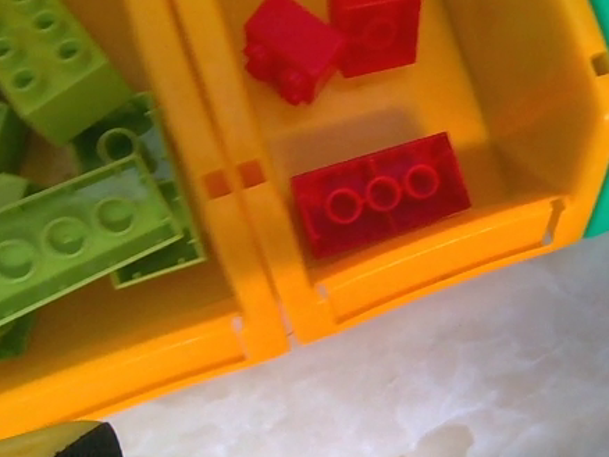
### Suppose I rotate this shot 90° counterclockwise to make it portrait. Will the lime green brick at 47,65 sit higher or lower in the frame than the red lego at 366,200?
Lower

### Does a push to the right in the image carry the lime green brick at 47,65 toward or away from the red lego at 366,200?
Toward

